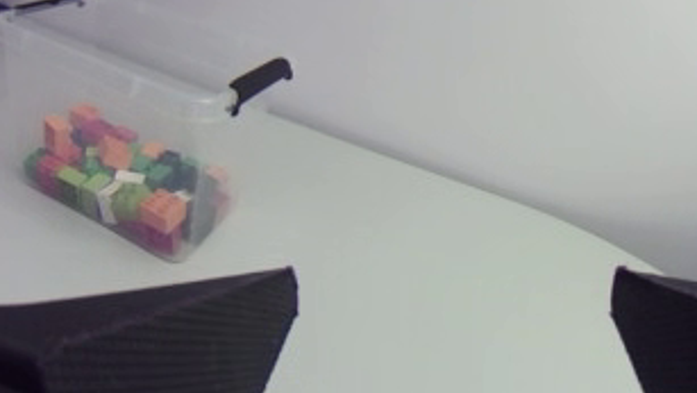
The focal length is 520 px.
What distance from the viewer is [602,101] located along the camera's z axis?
67.5 cm

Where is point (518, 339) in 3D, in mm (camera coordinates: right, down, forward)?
(167, 149, 491)

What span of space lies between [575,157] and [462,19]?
272 millimetres

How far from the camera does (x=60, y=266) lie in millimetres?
420

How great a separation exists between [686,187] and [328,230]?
22.22 inches

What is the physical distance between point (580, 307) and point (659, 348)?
0.539 m

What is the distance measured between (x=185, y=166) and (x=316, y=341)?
182 mm

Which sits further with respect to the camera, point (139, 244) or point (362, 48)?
point (362, 48)

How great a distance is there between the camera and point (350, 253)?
1.838ft

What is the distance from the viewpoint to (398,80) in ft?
2.463

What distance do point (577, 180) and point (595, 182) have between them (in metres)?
0.030

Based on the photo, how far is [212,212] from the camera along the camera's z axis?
0.500 m

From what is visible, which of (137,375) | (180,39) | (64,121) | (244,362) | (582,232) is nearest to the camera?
(137,375)

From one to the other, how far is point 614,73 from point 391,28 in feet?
1.089

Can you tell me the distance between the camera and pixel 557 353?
0.483m

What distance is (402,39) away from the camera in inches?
28.45

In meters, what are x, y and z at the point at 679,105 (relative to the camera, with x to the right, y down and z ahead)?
(0.485, -0.130, 0.641)

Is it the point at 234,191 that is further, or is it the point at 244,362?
the point at 234,191

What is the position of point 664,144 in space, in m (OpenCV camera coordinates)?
(0.473, -0.074, 0.673)

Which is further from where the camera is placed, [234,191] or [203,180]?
[234,191]

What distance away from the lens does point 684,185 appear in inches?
27.19

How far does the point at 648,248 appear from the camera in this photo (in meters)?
0.756

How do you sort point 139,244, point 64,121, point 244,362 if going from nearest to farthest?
1. point 244,362
2. point 64,121
3. point 139,244
